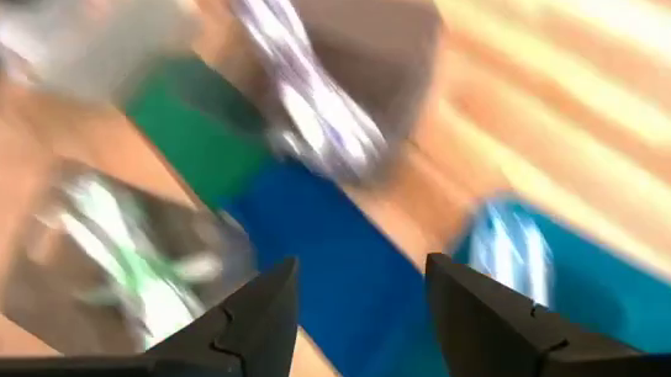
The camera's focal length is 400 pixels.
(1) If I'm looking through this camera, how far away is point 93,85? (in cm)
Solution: 43.0
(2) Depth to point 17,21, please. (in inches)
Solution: 17.9
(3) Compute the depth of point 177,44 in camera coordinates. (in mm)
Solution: 448
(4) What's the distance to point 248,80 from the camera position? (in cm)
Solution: 40.3
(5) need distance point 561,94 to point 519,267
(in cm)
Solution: 15.7
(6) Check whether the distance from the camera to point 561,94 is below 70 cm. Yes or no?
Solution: yes
